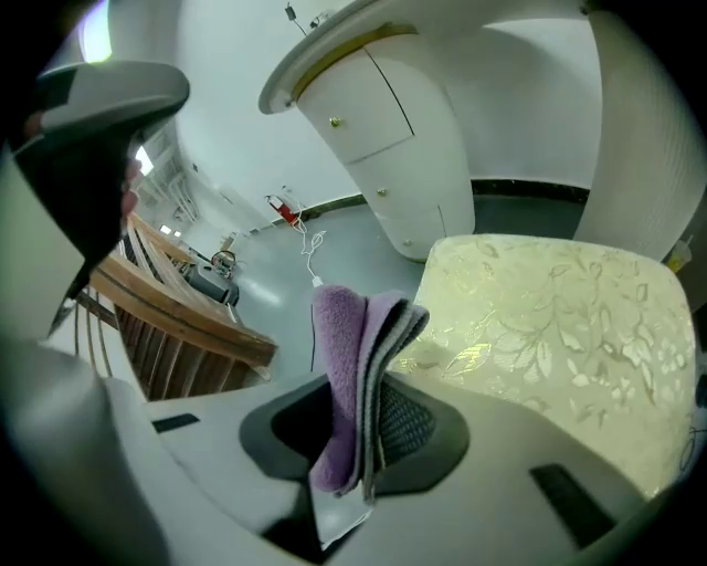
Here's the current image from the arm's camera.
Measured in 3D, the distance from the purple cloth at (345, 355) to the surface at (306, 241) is 61.5 inches.
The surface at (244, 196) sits 84.9 inches from the camera.
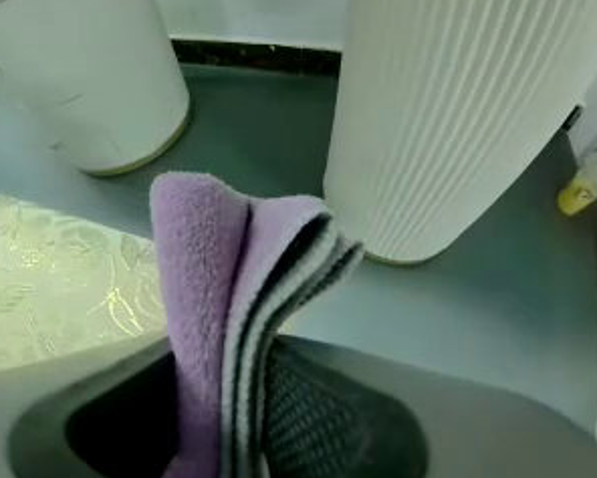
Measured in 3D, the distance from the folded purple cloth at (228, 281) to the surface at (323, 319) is 18.3 inches.
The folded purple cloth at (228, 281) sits 3.6 inches from the camera.
